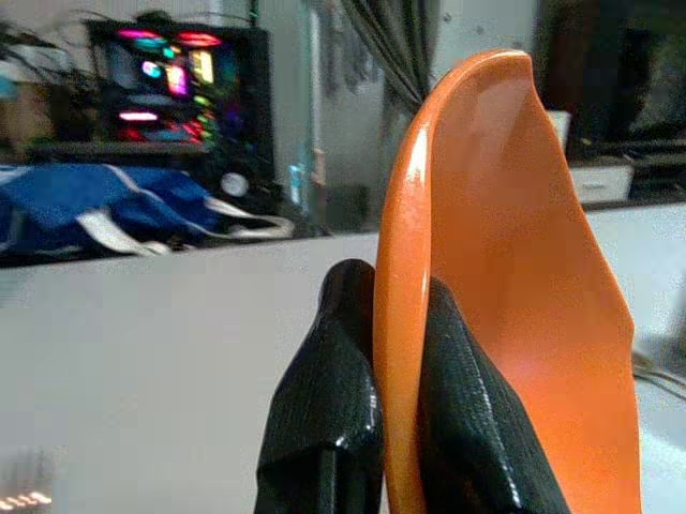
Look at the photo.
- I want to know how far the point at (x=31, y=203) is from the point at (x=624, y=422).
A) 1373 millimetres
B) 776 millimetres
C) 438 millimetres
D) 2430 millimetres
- B
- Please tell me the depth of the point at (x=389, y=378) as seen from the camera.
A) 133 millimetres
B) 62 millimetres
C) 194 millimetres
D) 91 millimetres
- B
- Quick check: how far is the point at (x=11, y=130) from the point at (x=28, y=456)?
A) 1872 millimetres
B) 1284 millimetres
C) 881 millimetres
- C
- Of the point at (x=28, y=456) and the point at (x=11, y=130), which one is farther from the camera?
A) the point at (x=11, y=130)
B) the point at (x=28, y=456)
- A
